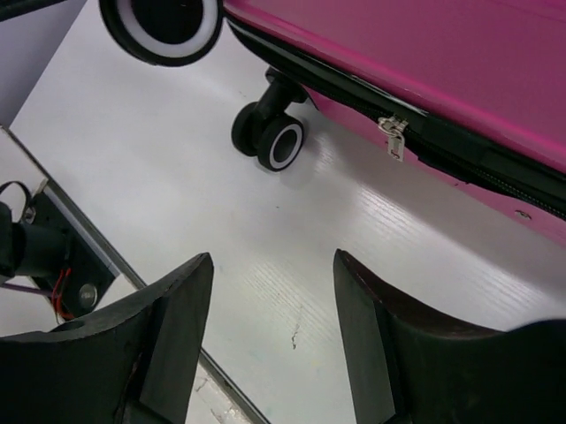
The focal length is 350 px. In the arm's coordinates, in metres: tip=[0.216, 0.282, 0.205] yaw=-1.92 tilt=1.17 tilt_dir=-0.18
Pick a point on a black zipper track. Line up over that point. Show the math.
Black zipper track: pixel (294, 71)
Spot straight below the gripper: (355, 283)
Gap right in the image ≈ 0.002 m
Gap up in the image ≈ 0.110 m
Image right, in the arm's axes = (cos(yaw), sin(yaw)) = (cos(-1.92), sin(-1.92)) = (-0.342, -0.940)
Image up, in the arm's axes = (-sin(yaw), cos(yaw)) = (0.940, -0.342)
Move = gap right × image right + gap up × image up = 0.002 × (-0.342, -0.940) + 0.110 × (0.940, -0.342) = (0.103, -0.040) m
New position = tip + move = (0.216, 0.282) + (0.103, -0.040) = (0.319, 0.242) m
Distance to move = √(0.103² + (-0.040)²) = 0.110 m
Lined up already (within 0.02 m)? 0.110 ≥ 0.02, so no
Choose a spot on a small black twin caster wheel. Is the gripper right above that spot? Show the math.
Small black twin caster wheel: pixel (268, 134)
Spot straight below the gripper: (355, 283)
Gap right in the image ≈ -0.055 m
Gap up in the image ≈ 0.124 m
Image right, in the arm's axes = (cos(yaw), sin(yaw)) = (cos(-1.92), sin(-1.92)) = (-0.342, -0.940)
Image up, in the arm's axes = (-sin(yaw), cos(yaw)) = (0.940, -0.342)
Move = gap right × image right + gap up × image up = -0.055 × (-0.342, -0.940) + 0.124 × (0.940, -0.342) = (0.135, 0.009) m
New position = tip + move = (0.216, 0.282) + (0.135, 0.009) = (0.351, 0.291) m
Distance to move = √(0.135² + 0.009²) = 0.135 m
Lined up (within 0.02 m)? 0.135 ≥ 0.02, so no
